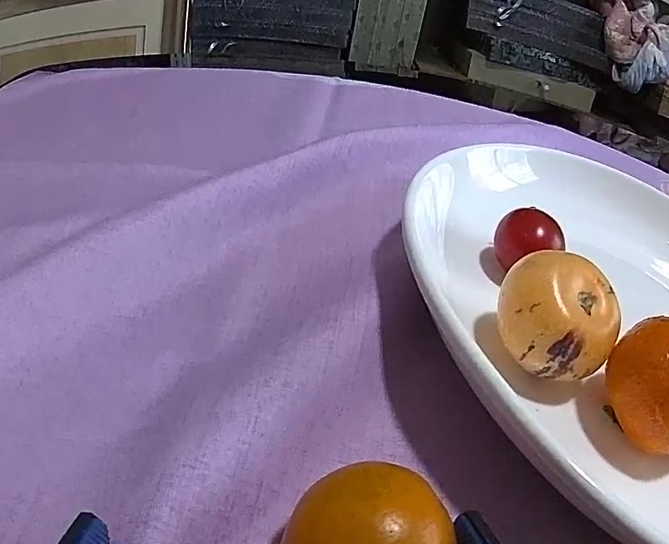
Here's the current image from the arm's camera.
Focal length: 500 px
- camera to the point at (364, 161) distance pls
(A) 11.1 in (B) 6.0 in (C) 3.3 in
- A
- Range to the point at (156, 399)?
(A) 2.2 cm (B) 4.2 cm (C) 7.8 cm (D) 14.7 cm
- D
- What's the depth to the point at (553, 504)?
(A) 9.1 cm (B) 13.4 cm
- B
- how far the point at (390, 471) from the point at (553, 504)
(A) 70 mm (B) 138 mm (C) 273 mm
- A
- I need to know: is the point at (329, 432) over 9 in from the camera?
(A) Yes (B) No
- B
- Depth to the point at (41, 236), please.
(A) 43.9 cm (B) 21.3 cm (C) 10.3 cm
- B
